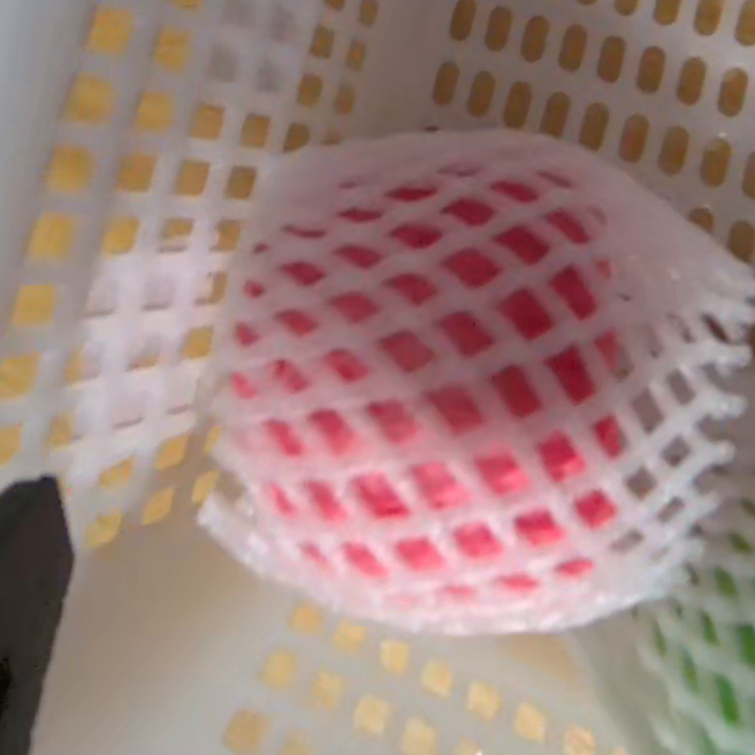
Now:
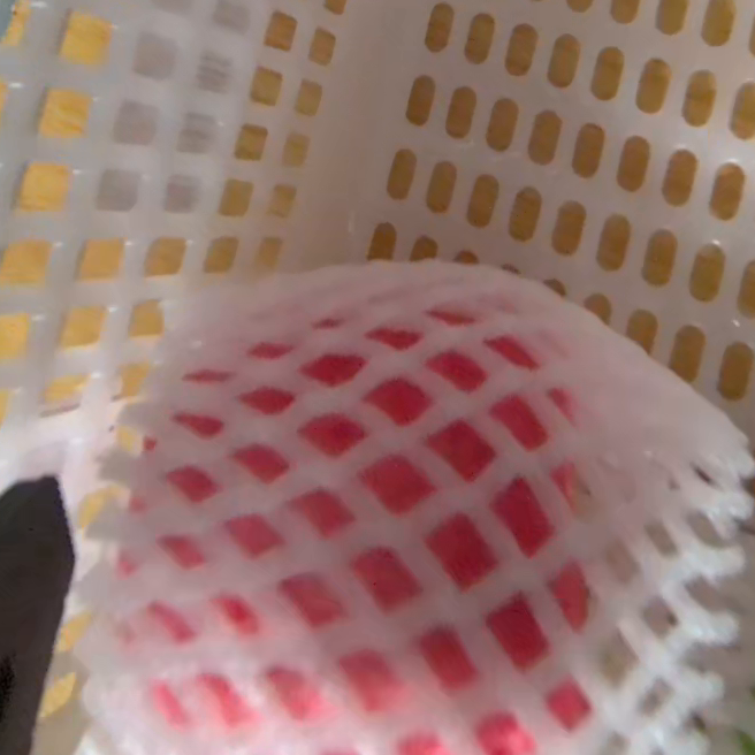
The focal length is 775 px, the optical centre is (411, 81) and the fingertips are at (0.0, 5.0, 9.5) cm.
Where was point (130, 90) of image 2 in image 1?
out of view
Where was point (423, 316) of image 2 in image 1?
[484, 165]
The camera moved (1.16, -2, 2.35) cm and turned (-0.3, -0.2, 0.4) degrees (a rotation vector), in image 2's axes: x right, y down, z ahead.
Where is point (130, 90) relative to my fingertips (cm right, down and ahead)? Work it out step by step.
In image 1: out of view, so can't triangulate
Estimated depth: about 12.3 cm
Right of the camera = (x - centre x) * depth / focal length = (130 - 411) * 12.3 / 775 = -4.5 cm
Down from the camera = (y - centre y) * depth / focal length = (90 - 81) * 12.3 / 775 = 0.1 cm
Offset = (right, down, depth) - fingertips = (-4.5, 0.1, 12.3) - (0.0, 5.0, 9.5) = (-4.5, -4.9, 2.8) cm
Would closing now pinch that exact spot? no
